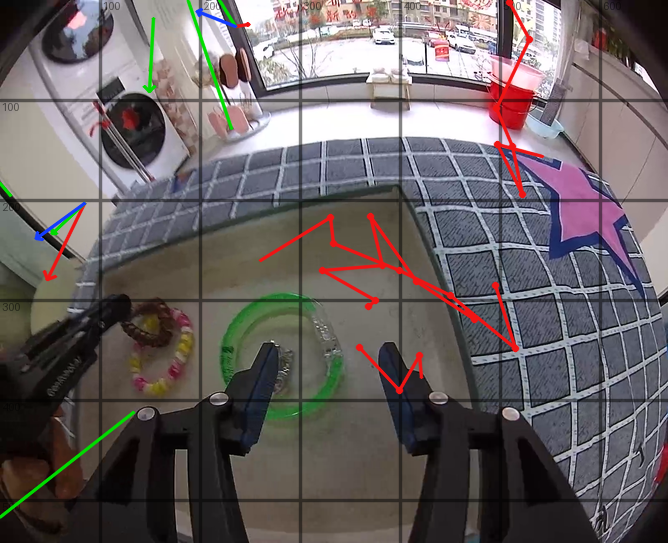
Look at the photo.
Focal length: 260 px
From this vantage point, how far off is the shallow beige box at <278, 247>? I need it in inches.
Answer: 7.1 in
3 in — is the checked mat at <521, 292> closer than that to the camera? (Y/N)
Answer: N
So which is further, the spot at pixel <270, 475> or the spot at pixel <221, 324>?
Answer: The spot at pixel <221, 324>
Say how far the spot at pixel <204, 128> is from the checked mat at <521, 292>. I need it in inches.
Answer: 76.5 in
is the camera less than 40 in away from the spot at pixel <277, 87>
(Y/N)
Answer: N
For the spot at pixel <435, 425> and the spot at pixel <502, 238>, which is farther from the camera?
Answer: The spot at pixel <502, 238>
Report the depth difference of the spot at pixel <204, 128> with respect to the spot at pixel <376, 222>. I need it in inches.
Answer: 48.5 in
